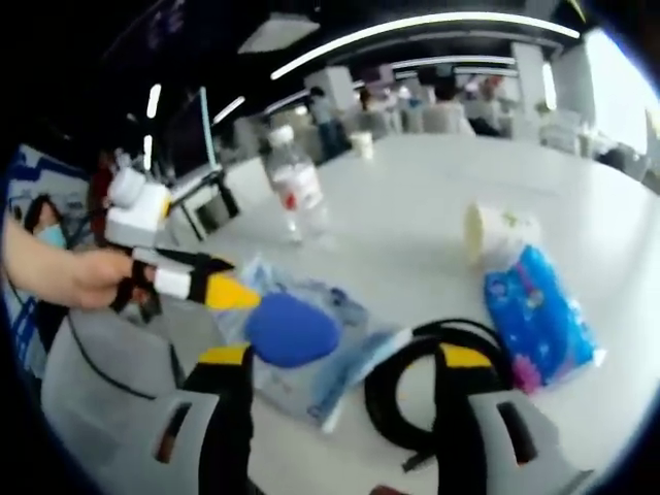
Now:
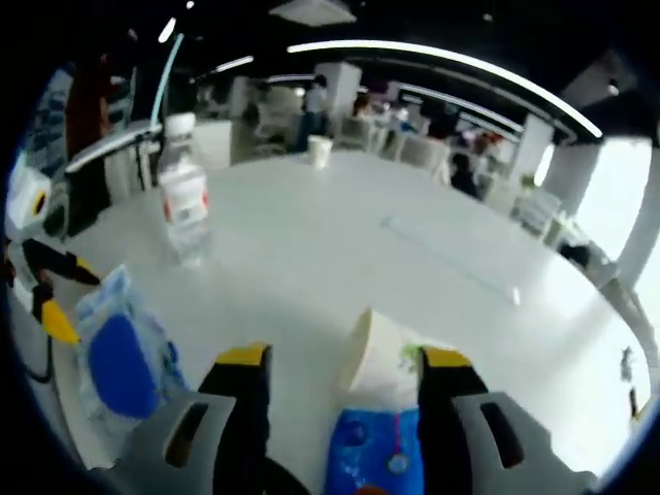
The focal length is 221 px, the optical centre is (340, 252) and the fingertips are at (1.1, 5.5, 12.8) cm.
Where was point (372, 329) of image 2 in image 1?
[482, 213]
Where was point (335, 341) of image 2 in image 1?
[456, 251]
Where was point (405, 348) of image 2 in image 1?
[503, 216]
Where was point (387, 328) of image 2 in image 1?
[487, 208]
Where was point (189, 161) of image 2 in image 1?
[300, 158]
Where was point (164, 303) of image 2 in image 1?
[313, 269]
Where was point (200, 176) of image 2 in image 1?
[312, 168]
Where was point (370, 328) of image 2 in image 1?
[480, 213]
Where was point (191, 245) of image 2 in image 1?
[315, 227]
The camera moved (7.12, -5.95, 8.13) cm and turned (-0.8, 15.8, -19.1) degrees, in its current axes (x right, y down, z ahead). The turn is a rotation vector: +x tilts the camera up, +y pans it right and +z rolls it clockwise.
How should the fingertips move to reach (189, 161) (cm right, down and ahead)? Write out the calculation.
Same point in image 1: (300, 158)
Lens distortion: too large to triangulate
Estimated depth ≈ 16.6 cm
Right of the camera ≈ -15.0 cm
Down from the camera ≈ -9.0 cm
From the fingertips = (right, down, depth) − fingertips = (-15.0, -9.0, 16.6) − (1.1, 5.5, 12.8) = (-16.1, -14.5, 3.8) cm
Would closing now pinch that exact spot? no
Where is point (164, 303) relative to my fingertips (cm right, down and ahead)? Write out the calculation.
Same point in image 1: (313, 269)
Lens distortion: too large to triangulate
Estimated depth ≈ 17.5 cm
Right of the camera ≈ -18.9 cm
Down from the camera ≈ 5.5 cm
From the fingertips = (right, down, depth) − fingertips = (-18.9, 5.5, 17.5) − (1.1, 5.5, 12.8) = (-20.0, 0.0, 4.7) cm
Would closing now pinch that exact spot? no
